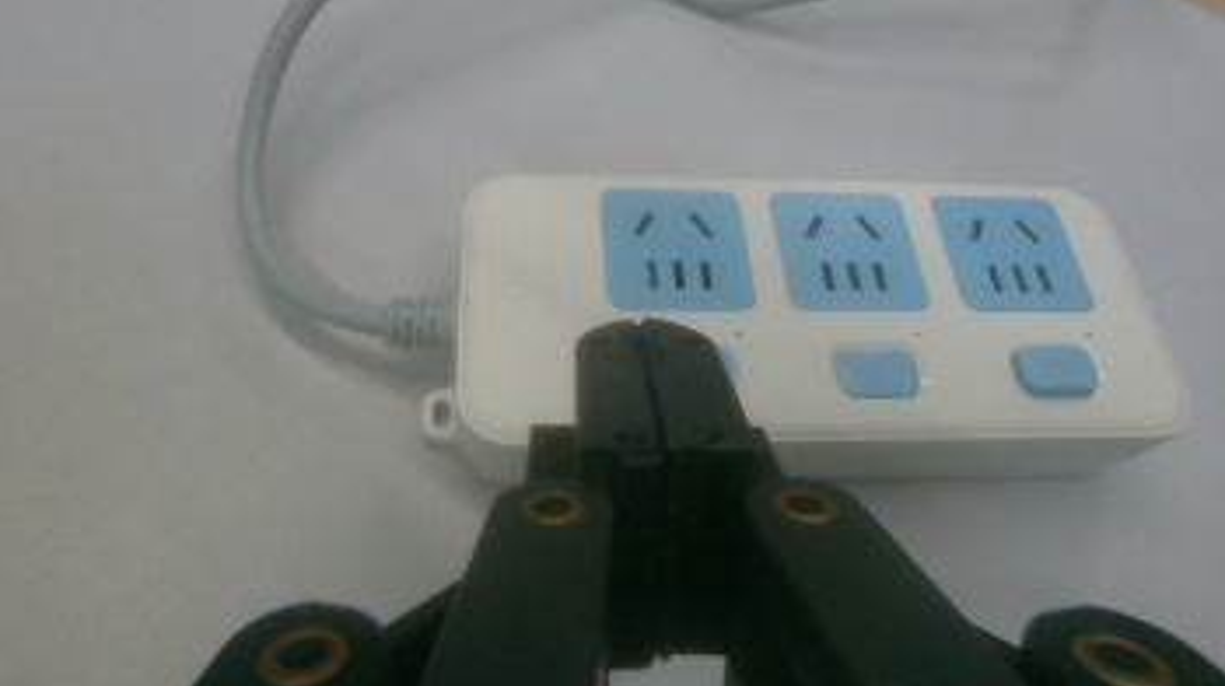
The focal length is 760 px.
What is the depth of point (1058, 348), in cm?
17.1
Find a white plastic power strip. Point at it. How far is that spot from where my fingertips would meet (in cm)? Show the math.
Where the fingertips would meet: pixel (629, 376), depth ≈ 11.2 cm
White plastic power strip: pixel (817, 334), depth ≈ 17.1 cm
Forward = object depth - fingertip depth = 17.1 - 11.2 = 5.9 cm
Right of the fingertips ≈ 4.7 cm
Down from the fingertips ≈ -0.6 cm
Straight-line distance = √(forward² + right² + down²) = √(5.9² + 4.7² + (-0.6)²) = 7.6 cm
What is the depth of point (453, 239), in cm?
21.2
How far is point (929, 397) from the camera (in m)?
0.166
